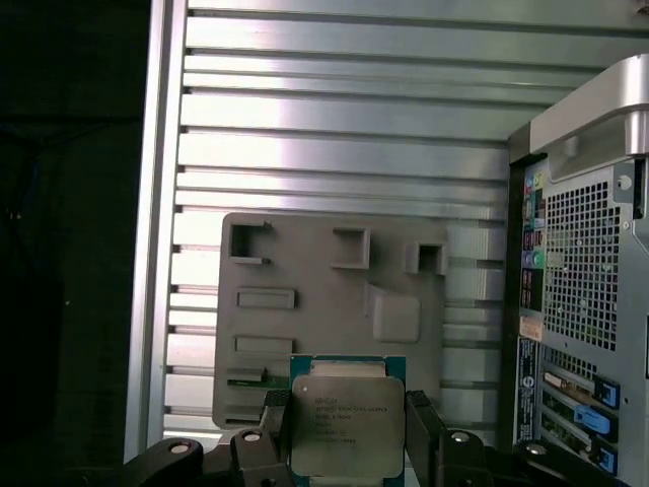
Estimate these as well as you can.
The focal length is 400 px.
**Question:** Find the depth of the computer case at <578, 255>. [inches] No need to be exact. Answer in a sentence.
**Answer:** The camera sees the computer case at <578, 255> at a depth of 11 in.

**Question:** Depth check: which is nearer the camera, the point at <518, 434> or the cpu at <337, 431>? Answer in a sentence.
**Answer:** Looking at the point at <518, 434> and the cpu at <337, 431>, the camera sits closer to the cpu at <337, 431>.

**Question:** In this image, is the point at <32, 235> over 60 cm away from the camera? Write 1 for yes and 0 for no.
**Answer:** 1

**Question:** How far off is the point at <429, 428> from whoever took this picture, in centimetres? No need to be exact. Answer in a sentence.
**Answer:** Along the camera's viewing axis, the point at <429, 428> is 12 cm out.

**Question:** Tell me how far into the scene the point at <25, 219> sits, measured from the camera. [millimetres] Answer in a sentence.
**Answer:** The range from the camera to the point at <25, 219> is 1235 mm.

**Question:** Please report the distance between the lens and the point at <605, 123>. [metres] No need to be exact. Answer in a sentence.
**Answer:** The camera sees the point at <605, 123> at a depth of 0.27 m.

